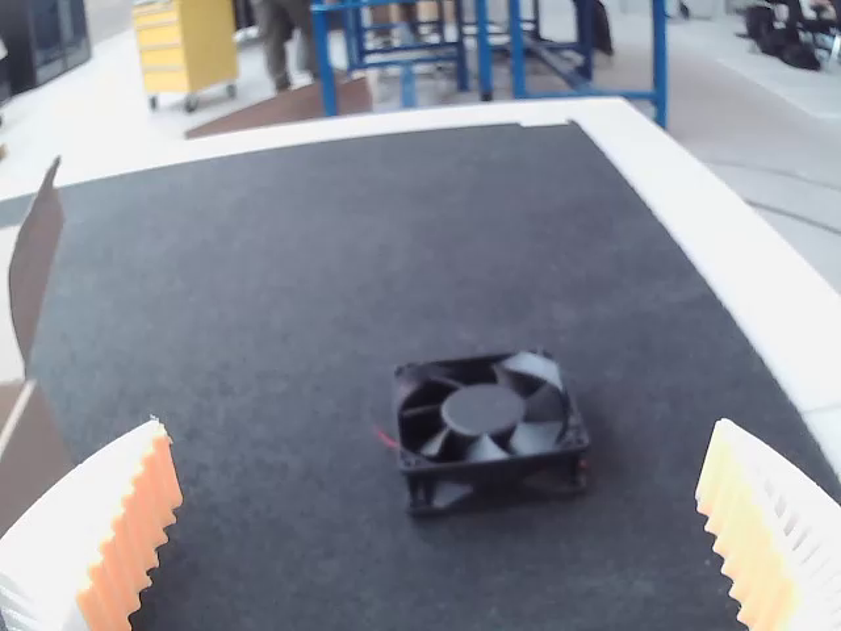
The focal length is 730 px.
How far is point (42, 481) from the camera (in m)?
0.289
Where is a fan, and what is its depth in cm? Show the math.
Location: (490, 427)
Opposite edges: (398, 441), (578, 419)
Apparent size = sqrt((578 - 398)^2 + (441 - 419)^2) = 181 px
Physical size: about 9.2 cm
Distance from the camera = focal length * physical size / apparent size = 730 * 9.2 / 181 = 37.1 cm
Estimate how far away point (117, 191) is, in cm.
87.1
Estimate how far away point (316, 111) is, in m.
3.489
